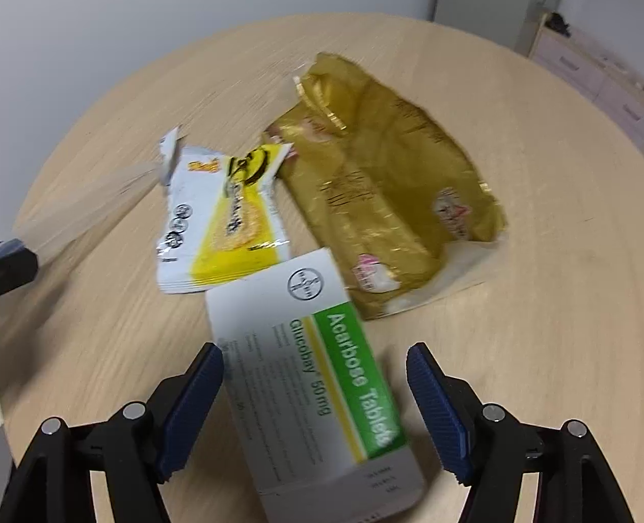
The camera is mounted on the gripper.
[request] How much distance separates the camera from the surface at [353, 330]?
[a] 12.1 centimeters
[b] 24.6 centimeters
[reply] a
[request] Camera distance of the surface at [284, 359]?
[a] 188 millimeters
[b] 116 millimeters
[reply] b
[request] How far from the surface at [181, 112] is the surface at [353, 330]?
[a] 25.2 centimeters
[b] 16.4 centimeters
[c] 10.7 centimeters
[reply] a
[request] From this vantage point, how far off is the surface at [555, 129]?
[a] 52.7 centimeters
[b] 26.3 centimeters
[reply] b
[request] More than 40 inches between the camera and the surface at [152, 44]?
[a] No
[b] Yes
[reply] a
